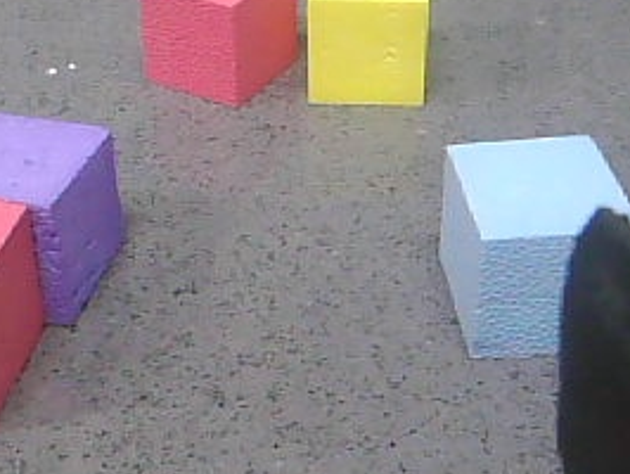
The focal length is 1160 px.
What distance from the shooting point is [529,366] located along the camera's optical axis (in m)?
0.45

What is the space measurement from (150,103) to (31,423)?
0.724 feet

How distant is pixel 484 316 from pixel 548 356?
34mm

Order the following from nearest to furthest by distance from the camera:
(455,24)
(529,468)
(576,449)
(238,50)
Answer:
(576,449), (529,468), (238,50), (455,24)

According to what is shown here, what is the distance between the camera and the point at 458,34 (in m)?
0.66

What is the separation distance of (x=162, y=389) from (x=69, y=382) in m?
0.04

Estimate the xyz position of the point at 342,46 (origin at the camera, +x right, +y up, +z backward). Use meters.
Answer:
(0.014, 0.096, -0.577)

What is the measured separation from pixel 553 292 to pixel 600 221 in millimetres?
329

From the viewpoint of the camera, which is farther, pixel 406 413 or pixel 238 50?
pixel 238 50

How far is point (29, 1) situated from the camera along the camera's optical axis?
27.60 inches

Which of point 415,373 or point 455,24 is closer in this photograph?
point 415,373

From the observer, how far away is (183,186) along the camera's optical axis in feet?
1.79

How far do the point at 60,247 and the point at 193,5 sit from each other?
0.579 feet

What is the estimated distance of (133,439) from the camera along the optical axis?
0.42 meters

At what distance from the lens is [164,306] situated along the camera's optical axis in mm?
479

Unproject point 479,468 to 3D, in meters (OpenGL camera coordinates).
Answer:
(0.056, -0.078, -0.414)

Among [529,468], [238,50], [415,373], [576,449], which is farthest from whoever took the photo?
[238,50]

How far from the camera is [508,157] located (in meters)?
0.46

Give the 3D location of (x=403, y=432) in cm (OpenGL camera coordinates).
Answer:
(3.2, -6.9, -42.7)

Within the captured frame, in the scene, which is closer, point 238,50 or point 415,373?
point 415,373

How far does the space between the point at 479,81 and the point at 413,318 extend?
0.19m

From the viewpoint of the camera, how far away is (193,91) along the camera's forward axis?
60.8 centimetres

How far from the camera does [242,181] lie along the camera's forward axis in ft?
1.80
